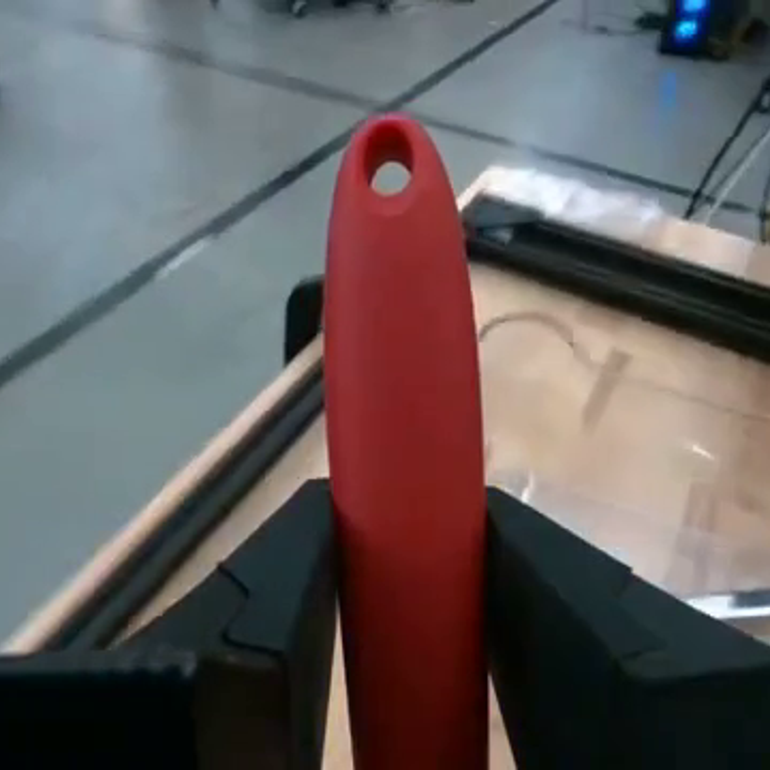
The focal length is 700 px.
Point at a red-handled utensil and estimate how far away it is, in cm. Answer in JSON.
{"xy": [403, 381], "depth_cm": 8.8}
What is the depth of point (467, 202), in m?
0.62
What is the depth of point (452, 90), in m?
3.10
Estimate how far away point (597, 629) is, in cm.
6.3
